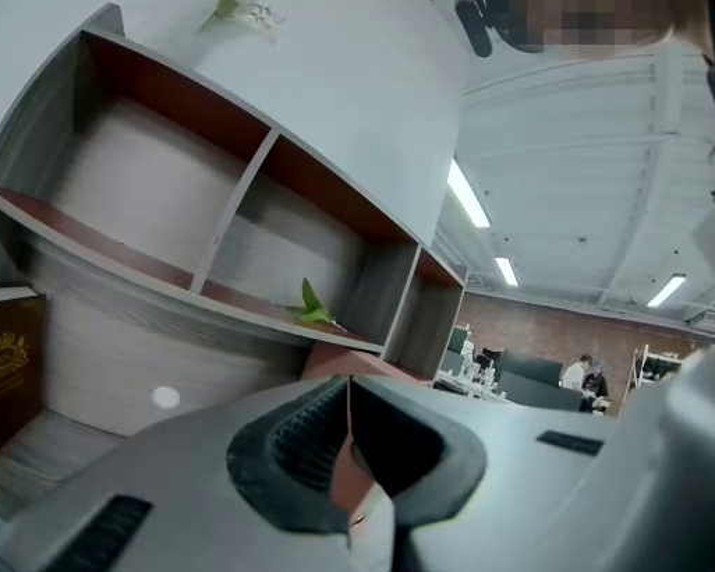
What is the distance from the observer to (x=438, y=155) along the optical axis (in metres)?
0.634

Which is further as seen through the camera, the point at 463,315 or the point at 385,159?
the point at 463,315

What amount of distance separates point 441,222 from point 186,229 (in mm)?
3440

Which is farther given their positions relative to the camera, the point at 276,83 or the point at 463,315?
the point at 463,315

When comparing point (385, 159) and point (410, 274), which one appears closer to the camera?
point (410, 274)

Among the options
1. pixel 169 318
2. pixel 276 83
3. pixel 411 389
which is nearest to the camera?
pixel 411 389

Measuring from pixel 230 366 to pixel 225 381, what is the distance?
0.033m

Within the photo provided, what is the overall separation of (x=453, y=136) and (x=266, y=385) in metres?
1.032

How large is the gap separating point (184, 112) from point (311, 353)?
0.451 meters

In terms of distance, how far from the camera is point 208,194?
26.3cm

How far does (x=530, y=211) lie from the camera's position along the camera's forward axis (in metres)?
2.091

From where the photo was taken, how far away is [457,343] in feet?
7.398

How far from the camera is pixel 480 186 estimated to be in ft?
6.988

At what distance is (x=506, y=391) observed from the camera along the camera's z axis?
5.549 ft

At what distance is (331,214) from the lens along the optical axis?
39.6 cm

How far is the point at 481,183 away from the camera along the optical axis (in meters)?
2.080

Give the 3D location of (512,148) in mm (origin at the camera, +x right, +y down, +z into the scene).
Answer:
(1446, -1224, 1472)

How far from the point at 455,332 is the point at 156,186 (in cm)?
263.4

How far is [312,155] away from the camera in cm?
23.0

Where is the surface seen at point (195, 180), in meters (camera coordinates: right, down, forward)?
(-0.246, -0.159, 0.246)

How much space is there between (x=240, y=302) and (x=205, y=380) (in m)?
0.193

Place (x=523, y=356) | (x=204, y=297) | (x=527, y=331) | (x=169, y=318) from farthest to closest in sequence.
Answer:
(x=527, y=331)
(x=523, y=356)
(x=169, y=318)
(x=204, y=297)

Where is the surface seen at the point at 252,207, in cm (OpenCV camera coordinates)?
(-17.4, -13.1, 31.2)
